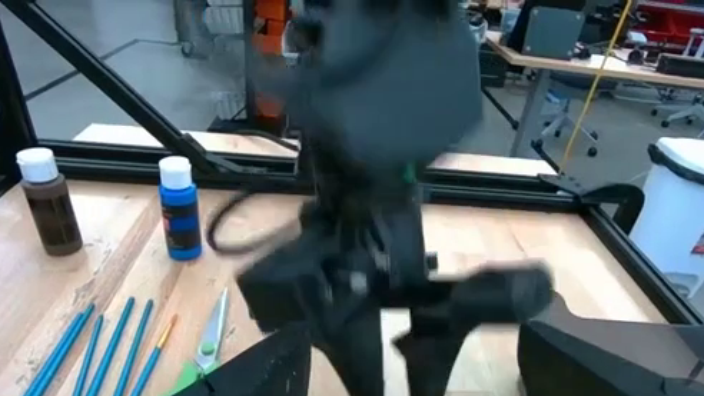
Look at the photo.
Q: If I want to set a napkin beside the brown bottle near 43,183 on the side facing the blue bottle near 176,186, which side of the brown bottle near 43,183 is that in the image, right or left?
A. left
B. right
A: B
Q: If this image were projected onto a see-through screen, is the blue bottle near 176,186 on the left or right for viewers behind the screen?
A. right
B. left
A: A
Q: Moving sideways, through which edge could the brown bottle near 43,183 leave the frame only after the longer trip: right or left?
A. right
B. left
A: A
